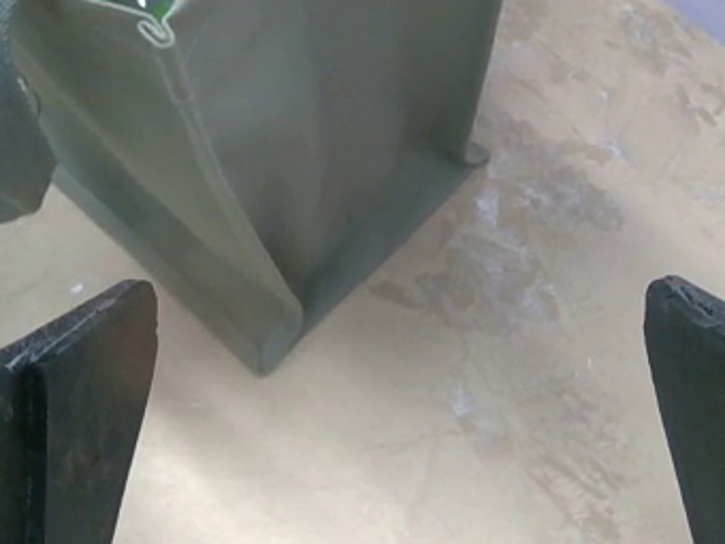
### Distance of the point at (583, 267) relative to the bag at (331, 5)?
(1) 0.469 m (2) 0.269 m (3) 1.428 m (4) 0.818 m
(2)

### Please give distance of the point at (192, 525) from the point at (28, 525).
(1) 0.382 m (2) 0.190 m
(1)

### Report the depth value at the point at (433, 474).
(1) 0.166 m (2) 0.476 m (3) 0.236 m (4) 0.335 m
(2)

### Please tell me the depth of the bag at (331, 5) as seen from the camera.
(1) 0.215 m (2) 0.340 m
(2)

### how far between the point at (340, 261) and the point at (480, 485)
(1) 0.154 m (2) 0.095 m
(1)

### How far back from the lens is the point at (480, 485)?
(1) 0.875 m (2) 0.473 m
(2)

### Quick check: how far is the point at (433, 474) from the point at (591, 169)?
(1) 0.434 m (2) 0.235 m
(2)

